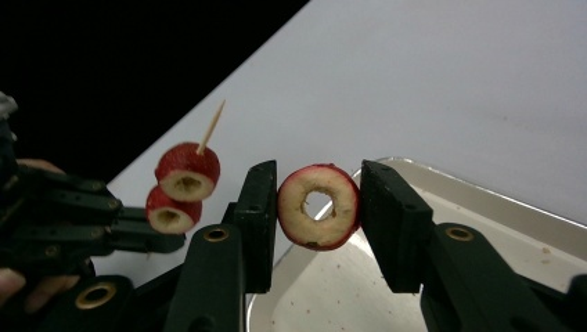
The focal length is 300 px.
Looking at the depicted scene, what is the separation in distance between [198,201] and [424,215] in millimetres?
123

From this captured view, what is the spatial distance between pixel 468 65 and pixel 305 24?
28.4cm

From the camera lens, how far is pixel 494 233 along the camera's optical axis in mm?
160

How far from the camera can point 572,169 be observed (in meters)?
0.164

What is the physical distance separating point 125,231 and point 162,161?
0.060 meters

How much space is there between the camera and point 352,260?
18.9 cm

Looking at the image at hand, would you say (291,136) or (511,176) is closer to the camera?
(511,176)

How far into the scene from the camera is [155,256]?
0.933 feet

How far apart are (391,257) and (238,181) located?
234 mm

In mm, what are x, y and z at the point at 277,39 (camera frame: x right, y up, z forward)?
(-24, 201, 478)

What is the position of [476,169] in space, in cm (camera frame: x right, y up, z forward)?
(11.7, -0.2, 19.0)

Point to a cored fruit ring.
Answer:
[319,205]

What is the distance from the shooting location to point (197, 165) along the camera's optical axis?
0.148 metres

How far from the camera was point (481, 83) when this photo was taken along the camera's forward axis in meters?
0.230

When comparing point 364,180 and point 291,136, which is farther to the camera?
point 291,136

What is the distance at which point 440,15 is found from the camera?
1.015 ft

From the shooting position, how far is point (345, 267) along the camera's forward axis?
18.8cm

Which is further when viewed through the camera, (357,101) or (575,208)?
(357,101)
